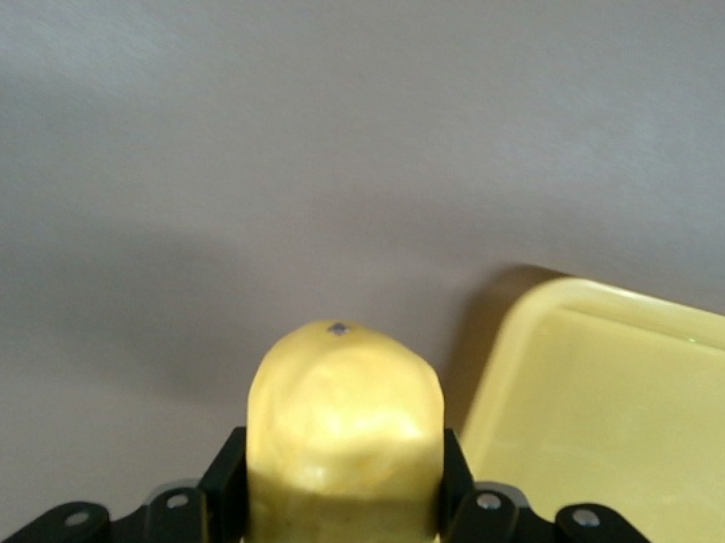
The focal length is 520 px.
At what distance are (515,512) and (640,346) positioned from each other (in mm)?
213

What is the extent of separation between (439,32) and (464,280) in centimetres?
11.9

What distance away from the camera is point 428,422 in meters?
0.12

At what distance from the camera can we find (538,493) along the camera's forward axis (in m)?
0.30

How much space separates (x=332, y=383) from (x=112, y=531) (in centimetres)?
5.6

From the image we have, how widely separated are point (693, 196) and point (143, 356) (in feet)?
0.97

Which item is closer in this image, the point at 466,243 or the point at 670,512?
the point at 466,243

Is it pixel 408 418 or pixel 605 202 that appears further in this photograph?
pixel 605 202

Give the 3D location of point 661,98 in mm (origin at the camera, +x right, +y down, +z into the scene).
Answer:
(147, -85, 251)

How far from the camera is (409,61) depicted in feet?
0.79

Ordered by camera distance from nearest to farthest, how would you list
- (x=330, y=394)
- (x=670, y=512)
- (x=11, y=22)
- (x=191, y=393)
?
(x=330, y=394) < (x=11, y=22) < (x=191, y=393) < (x=670, y=512)

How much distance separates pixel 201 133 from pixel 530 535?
214 mm

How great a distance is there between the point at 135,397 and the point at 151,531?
0.19 metres

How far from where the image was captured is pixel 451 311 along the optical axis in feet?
0.89

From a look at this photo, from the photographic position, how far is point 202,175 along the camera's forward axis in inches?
9.85

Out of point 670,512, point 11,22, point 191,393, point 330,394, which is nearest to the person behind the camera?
point 330,394

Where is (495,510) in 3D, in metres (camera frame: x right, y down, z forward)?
(0.029, 0.051, 0.110)

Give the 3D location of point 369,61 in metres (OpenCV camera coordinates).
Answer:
(0.003, -0.097, 0.241)

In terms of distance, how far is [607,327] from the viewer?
0.28 meters

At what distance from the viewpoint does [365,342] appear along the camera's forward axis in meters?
0.13

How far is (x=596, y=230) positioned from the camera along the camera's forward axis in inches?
10.43

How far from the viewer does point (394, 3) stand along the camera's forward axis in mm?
236
